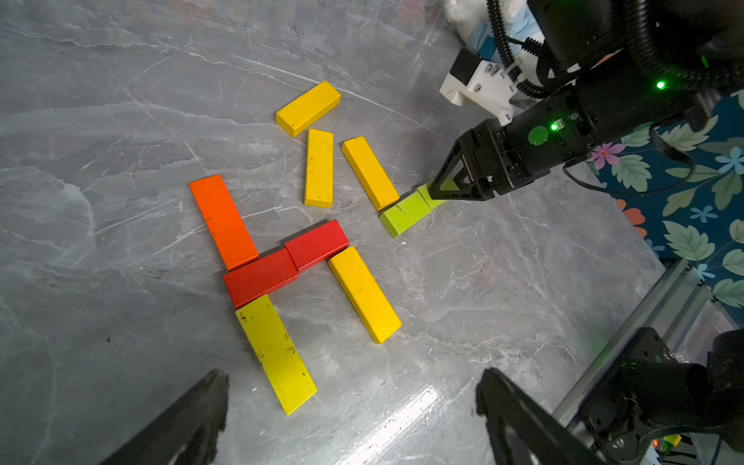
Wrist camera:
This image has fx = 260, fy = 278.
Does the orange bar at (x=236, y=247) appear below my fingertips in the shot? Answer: No.
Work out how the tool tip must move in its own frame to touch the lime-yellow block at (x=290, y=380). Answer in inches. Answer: In the gripper's frame, the offset from the fingertips to the lime-yellow block at (x=290, y=380) is 2.2 in left, 4.3 in down and 3.1 in forward.
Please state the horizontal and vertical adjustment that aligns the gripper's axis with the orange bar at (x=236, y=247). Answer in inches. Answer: In the end effector's frame, pointing the fingers straight at the orange bar at (x=236, y=247) calls for a shift of 4.4 in left and 1.2 in down.
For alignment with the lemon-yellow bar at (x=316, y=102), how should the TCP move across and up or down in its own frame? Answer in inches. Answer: The alignment correction needed for the lemon-yellow bar at (x=316, y=102) in the gripper's own frame is 2.1 in left and 3.1 in up.
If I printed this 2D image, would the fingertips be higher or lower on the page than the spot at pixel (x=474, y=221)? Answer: In the 2D image, the fingertips appear lower than the spot at pixel (x=474, y=221).
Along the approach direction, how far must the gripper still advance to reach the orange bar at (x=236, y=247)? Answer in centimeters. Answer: Approximately 14.5 cm.
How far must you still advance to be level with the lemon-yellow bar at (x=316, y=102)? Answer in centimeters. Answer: Around 30.2 cm forward.
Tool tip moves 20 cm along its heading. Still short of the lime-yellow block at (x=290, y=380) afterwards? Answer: no
